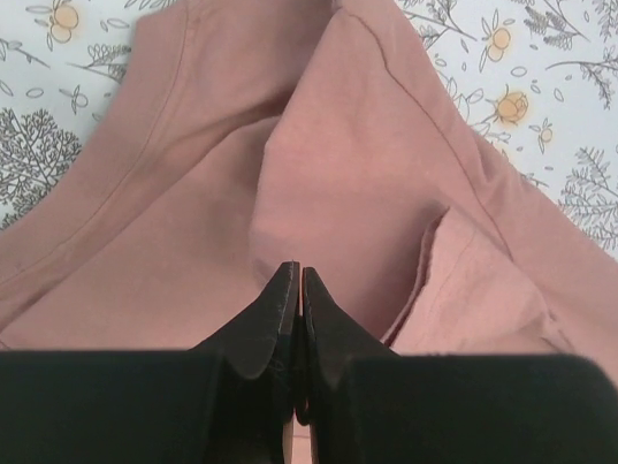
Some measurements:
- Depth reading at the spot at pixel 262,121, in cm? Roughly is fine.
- approximately 22 centimetres
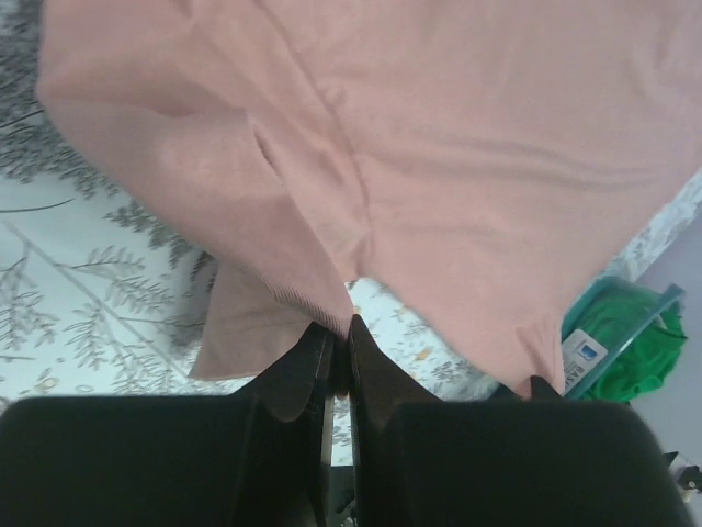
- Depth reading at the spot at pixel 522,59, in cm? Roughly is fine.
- approximately 25 centimetres
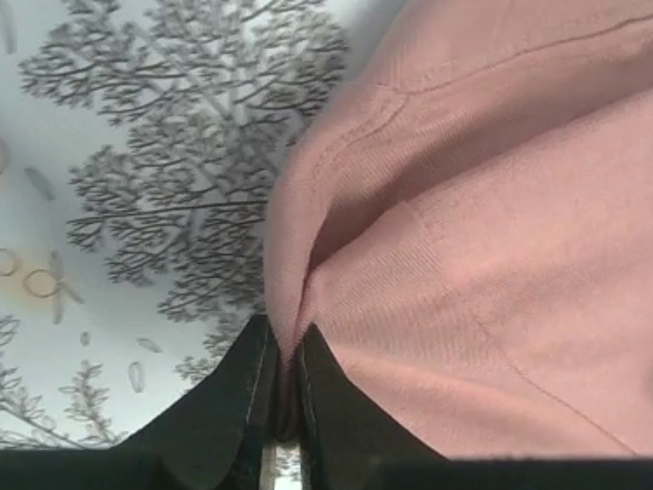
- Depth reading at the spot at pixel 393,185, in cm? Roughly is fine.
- approximately 15 centimetres
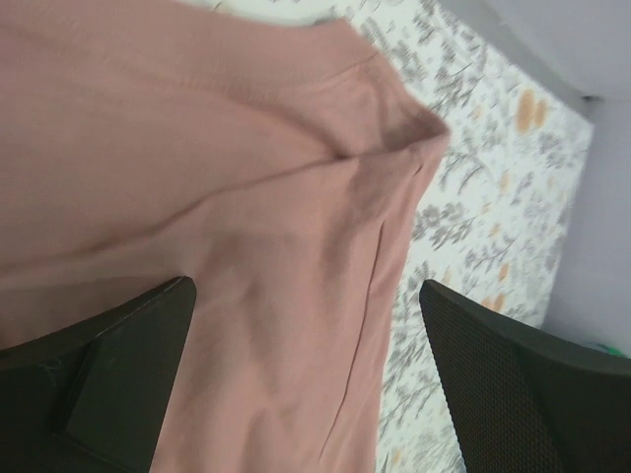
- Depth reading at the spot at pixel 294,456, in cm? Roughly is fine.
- approximately 23 centimetres
